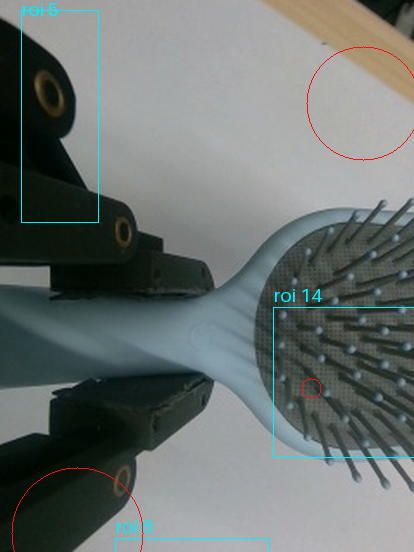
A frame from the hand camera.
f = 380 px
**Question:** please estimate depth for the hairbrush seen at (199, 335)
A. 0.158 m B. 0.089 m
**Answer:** B

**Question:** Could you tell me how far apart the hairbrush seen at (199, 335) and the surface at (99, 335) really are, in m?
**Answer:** 0.023 m.

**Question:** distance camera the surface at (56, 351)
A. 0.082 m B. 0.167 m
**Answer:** A

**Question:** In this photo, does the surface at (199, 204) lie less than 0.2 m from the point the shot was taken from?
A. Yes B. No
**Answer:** B

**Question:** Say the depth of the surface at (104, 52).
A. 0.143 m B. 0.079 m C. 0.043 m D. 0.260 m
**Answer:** D

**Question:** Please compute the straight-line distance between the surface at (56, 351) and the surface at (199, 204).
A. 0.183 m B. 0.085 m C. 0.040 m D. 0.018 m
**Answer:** A

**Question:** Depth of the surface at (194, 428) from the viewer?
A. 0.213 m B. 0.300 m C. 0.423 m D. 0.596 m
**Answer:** A

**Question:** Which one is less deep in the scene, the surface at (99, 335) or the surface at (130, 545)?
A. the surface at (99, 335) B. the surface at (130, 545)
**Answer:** A

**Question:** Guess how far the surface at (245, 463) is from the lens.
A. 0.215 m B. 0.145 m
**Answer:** A

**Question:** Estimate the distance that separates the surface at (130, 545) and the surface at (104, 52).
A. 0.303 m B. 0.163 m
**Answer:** A

